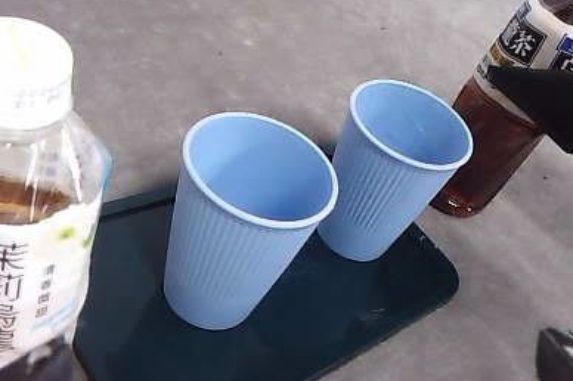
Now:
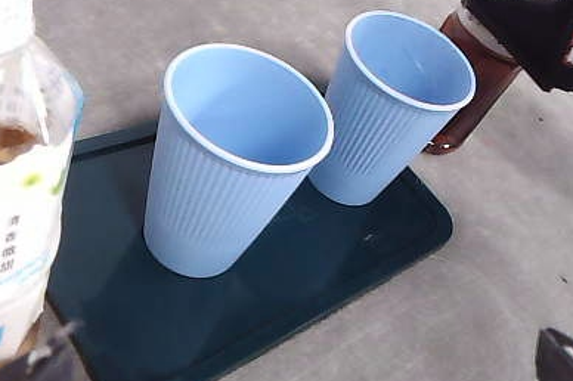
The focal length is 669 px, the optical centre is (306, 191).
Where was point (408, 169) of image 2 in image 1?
[413, 225]
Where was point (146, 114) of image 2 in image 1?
[167, 178]
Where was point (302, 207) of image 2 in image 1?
[313, 263]
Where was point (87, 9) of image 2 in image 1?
[114, 83]
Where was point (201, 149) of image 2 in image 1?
[216, 208]
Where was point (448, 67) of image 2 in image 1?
[447, 130]
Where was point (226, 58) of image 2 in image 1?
[239, 125]
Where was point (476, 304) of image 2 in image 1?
[483, 357]
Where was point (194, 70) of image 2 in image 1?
[210, 136]
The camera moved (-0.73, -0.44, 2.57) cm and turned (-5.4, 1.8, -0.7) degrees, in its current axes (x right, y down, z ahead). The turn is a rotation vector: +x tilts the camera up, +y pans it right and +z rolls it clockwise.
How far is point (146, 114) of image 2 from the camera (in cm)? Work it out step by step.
In image 1: (167, 178)
Lens distortion: small
With the camera's turn undone = (167, 178) rotated by (5.4, -1.8, 0.7) degrees = (144, 112)
Shift in x = 144 - 146 = -2 px, too small to triangulate
Depth ~ 44.5 cm
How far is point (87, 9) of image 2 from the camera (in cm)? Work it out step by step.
In image 1: (114, 83)
Lens distortion: small
With the camera's turn undone = (114, 83) rotated by (5.4, -1.8, 0.7) degrees = (89, 13)
Shift in y = 13 - 9 = 4 px, too small to triangulate
Depth ~ 49.0 cm
